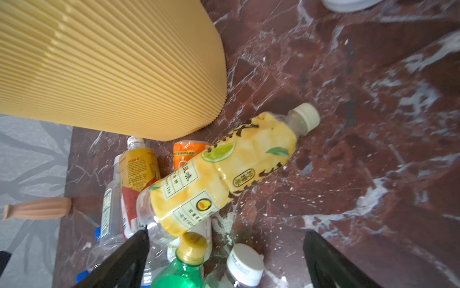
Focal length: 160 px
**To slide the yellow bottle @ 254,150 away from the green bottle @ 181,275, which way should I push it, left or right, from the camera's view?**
right

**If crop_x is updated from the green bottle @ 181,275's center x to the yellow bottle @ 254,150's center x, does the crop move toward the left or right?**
right

